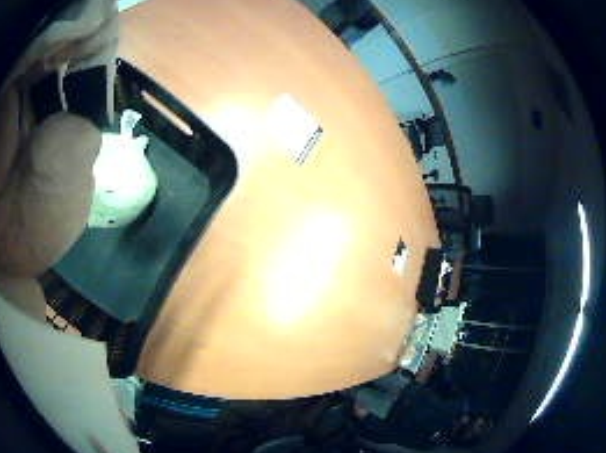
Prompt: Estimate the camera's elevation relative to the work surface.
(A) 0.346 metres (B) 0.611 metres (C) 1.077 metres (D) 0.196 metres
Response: A

